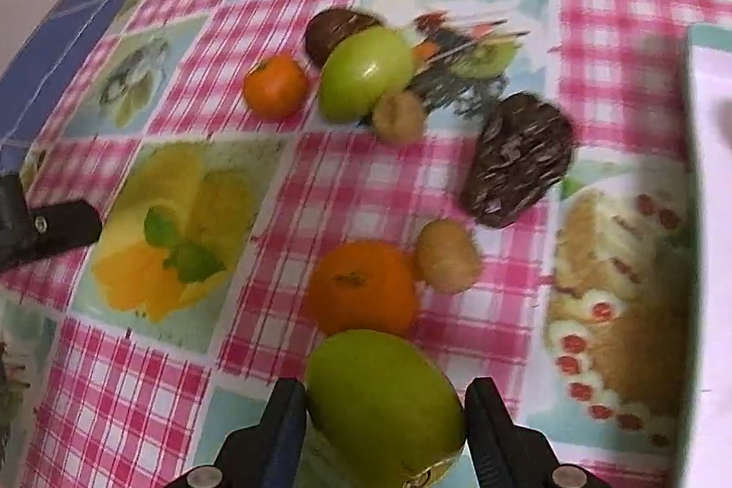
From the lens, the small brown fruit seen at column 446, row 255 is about 0.161 m away.
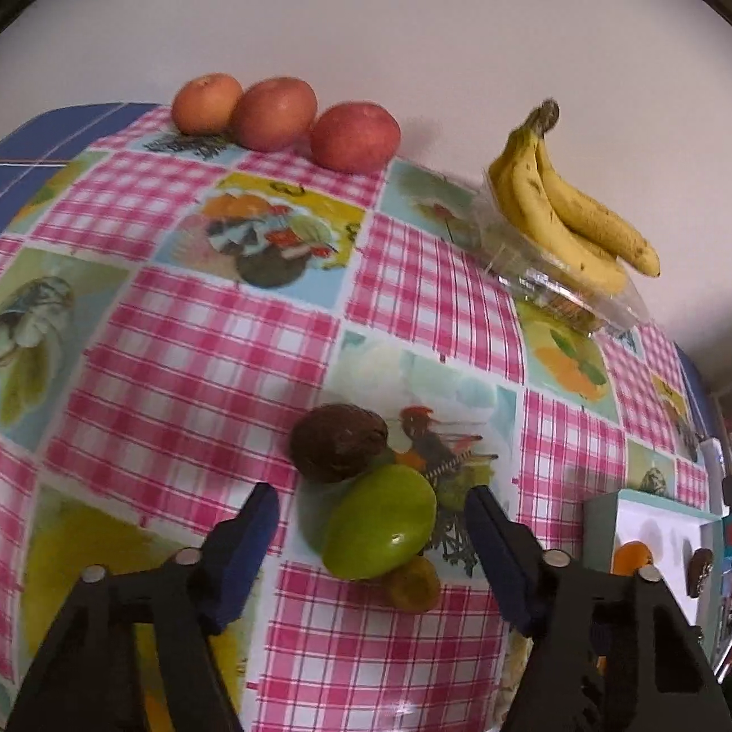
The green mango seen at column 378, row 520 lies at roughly 0.121 m from the camera.
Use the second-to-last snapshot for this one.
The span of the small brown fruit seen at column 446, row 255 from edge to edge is 0.024 m.
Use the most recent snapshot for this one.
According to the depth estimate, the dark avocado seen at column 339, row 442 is 0.133 m from the camera.
